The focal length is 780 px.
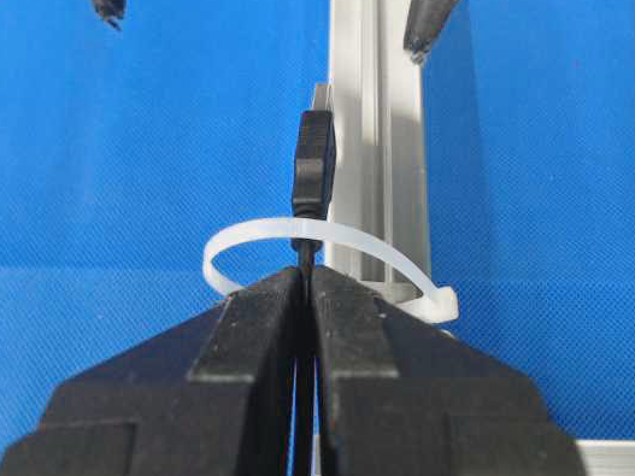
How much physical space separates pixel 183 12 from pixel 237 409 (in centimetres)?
24.8

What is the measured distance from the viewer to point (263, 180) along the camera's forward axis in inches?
10.24

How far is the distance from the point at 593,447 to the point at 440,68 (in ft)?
0.49

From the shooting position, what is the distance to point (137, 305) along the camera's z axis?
0.24 metres

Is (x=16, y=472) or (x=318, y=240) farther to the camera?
(x=318, y=240)

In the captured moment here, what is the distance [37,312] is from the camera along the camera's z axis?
23.7 centimetres

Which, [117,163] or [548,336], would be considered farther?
[117,163]

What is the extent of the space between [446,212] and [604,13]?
0.354ft

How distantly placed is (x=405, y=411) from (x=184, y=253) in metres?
0.18

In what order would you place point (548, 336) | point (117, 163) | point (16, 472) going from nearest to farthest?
point (16, 472) → point (548, 336) → point (117, 163)

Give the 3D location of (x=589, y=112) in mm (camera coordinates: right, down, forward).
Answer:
(94, -43, 271)

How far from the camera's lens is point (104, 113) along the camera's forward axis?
276mm

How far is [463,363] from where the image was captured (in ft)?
0.30

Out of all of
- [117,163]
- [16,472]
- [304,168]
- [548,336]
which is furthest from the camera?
[117,163]

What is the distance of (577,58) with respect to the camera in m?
0.28

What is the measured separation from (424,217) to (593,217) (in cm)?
6.5

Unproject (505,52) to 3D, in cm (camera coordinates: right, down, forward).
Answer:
(6.8, -6.7, 28.6)

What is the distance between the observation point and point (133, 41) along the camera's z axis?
292mm

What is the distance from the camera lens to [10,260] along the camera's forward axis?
0.25 meters

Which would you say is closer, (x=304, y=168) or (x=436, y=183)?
(x=304, y=168)

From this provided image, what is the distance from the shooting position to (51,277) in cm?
24.3

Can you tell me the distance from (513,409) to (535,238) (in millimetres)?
175

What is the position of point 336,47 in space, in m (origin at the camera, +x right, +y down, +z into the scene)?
(0.006, -0.062, 0.256)
